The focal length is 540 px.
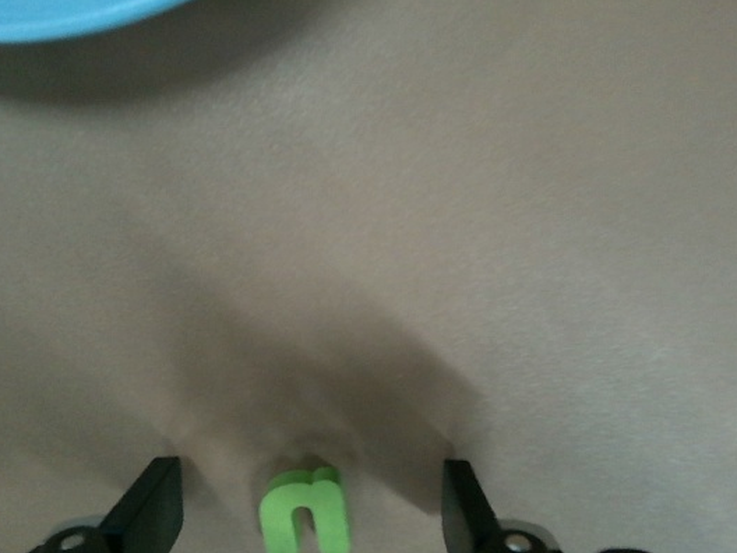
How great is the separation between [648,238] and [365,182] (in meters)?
0.075

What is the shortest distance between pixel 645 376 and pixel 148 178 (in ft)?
0.464

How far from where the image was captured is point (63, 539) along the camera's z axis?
10.5 cm

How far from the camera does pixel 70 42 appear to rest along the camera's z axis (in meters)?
0.131

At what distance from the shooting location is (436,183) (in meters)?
0.139

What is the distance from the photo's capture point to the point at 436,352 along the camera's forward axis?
5.72 inches

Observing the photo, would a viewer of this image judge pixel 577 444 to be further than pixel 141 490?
Yes

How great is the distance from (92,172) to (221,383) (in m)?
0.064

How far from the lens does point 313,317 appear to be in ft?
0.469

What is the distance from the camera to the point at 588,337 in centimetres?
14.6

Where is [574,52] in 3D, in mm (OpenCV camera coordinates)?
(50, -55, 136)

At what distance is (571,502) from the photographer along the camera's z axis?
0.152 meters

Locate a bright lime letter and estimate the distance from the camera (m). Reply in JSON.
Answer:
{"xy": [330, 514], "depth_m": 0.143}

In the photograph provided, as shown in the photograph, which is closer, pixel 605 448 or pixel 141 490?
pixel 141 490

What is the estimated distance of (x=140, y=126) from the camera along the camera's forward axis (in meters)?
0.134

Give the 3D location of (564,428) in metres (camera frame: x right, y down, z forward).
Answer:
(0.054, 0.042, 0.149)

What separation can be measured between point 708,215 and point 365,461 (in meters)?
0.111
